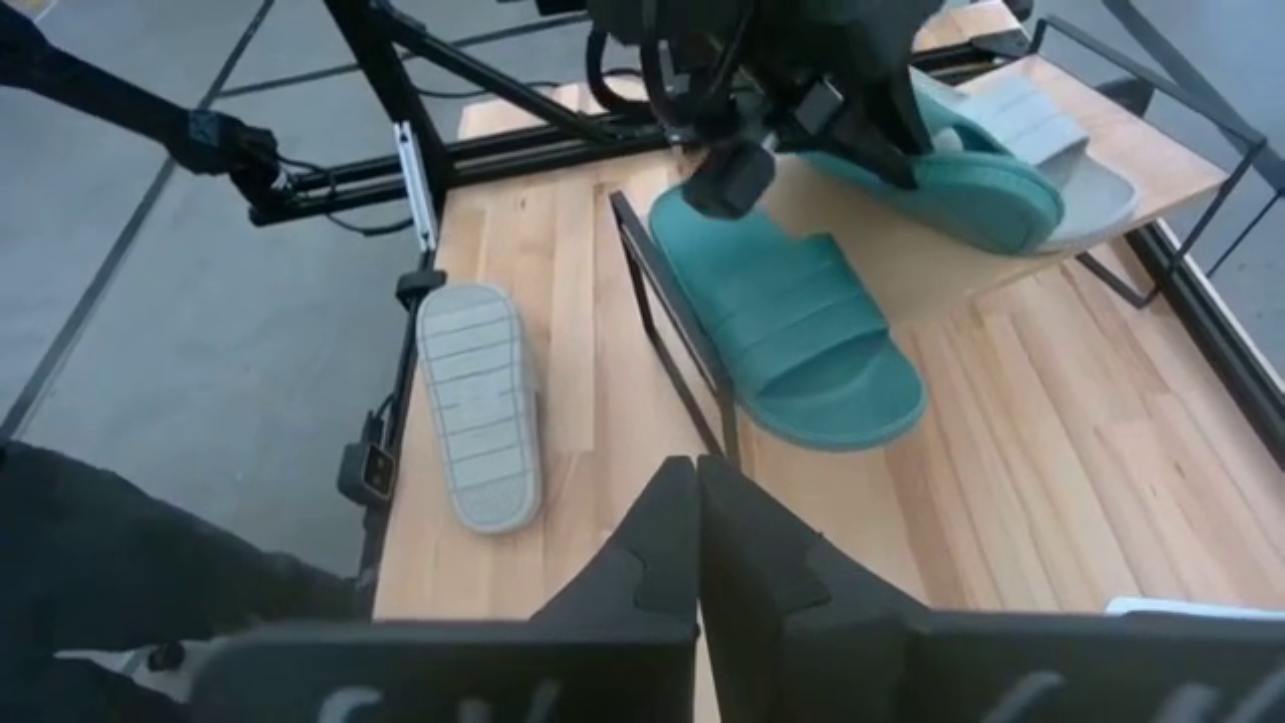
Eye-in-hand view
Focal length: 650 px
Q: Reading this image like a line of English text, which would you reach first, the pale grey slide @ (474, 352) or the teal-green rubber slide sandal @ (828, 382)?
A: the pale grey slide
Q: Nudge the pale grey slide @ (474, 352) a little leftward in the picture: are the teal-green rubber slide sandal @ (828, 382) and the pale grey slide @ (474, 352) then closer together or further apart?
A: further apart
